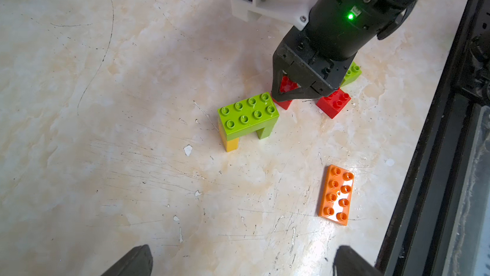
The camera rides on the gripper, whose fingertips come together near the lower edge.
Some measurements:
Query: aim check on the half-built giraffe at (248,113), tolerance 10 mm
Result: no
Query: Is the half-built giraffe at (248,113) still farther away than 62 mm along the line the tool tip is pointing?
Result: yes
